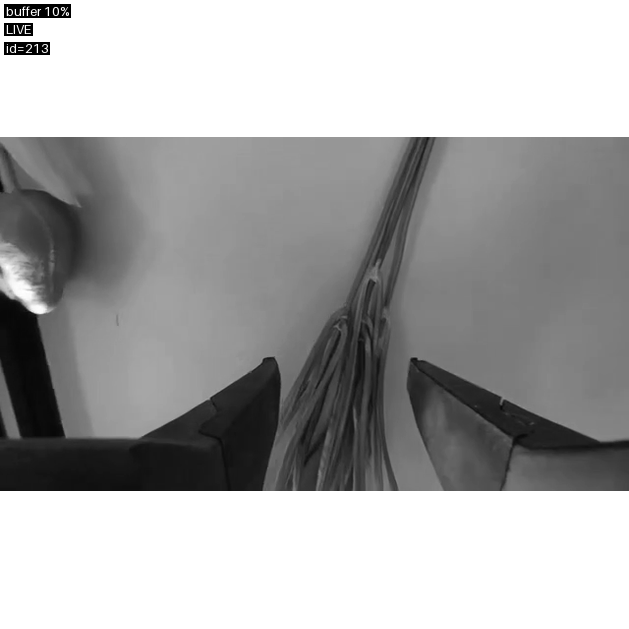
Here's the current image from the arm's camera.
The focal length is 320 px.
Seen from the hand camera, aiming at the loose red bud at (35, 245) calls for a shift up.
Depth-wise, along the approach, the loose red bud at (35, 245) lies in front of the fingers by 2 cm.
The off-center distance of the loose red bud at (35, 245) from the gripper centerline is 11 cm left.
